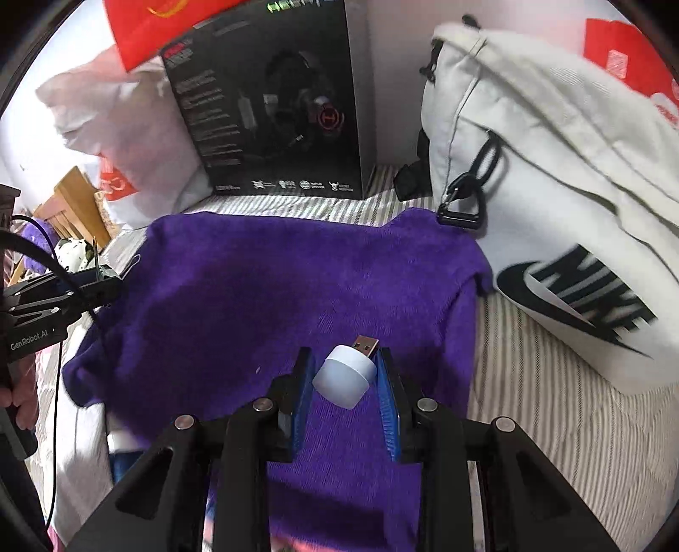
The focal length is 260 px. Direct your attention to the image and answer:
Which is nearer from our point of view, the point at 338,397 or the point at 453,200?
the point at 338,397

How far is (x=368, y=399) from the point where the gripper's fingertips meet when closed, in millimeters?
44

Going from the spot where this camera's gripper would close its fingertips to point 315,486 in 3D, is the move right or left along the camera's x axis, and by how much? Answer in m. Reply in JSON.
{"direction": "left", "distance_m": 0.019}

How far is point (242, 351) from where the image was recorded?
0.598 feet

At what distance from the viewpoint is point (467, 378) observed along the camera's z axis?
0.414ft

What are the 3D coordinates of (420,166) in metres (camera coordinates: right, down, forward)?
(0.084, -0.136, 0.259)

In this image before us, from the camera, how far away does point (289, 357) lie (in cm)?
17.7

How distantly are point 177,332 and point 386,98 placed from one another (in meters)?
0.332

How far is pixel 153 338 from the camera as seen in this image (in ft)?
0.640

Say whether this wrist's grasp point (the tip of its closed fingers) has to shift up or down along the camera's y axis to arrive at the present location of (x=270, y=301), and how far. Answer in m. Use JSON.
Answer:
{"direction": "up", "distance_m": 0.027}

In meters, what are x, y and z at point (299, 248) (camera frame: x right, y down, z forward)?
(-0.039, -0.035, 0.217)

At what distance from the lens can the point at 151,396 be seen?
16.3cm

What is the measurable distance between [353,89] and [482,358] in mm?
238

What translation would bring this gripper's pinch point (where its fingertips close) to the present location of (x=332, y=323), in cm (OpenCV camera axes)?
(-1.0, -1.1, 5.8)

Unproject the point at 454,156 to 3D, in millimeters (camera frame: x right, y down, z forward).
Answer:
(70, -85, 141)

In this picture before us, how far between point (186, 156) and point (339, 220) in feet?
0.736

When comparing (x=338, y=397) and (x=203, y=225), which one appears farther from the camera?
(x=203, y=225)

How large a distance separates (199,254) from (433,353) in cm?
24.2

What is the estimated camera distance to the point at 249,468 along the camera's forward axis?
0.157 ft

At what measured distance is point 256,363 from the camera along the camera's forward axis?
0.576 ft

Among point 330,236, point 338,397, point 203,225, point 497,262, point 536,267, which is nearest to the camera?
point 338,397

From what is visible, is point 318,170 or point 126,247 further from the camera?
point 126,247

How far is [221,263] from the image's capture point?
0.235 metres

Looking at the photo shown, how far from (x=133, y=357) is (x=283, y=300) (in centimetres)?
16.9

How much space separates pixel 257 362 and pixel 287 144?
21.1cm

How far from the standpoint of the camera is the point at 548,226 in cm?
11.2

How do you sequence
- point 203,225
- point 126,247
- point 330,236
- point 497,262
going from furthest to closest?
point 126,247
point 203,225
point 330,236
point 497,262
